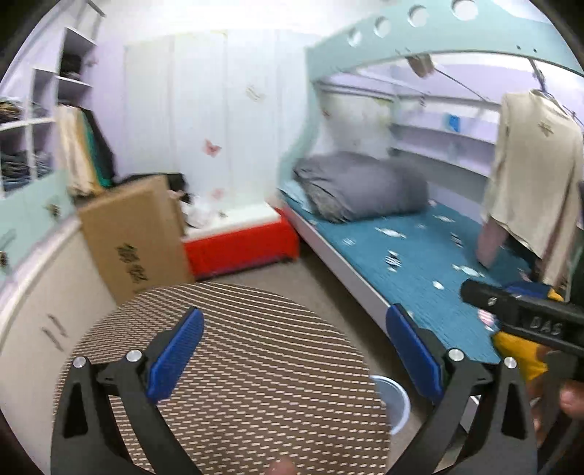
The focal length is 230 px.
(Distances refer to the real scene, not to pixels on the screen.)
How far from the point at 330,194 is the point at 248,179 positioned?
710 mm

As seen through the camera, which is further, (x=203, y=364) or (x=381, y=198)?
(x=381, y=198)

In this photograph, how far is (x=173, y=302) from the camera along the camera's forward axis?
0.398m

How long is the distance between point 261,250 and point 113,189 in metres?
1.069

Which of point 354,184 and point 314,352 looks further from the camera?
point 354,184

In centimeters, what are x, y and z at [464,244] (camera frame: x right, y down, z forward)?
(99.6, 0.4, 104.1)

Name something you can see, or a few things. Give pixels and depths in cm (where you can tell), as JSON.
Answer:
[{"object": "beige garment", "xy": [533, 172]}, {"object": "dotted brown seat", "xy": [256, 365], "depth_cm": 28.8}]

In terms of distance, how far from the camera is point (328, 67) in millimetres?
1122

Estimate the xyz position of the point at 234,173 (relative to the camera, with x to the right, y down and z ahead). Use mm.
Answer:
(-448, -529, 1581)

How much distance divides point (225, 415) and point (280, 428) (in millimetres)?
72

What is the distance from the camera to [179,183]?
1319 mm

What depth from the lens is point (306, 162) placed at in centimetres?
161.2

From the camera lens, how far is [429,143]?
1.488 metres

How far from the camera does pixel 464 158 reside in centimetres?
121.3

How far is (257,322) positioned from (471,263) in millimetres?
1098

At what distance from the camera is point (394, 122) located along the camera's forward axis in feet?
5.763

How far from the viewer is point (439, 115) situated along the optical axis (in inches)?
51.57
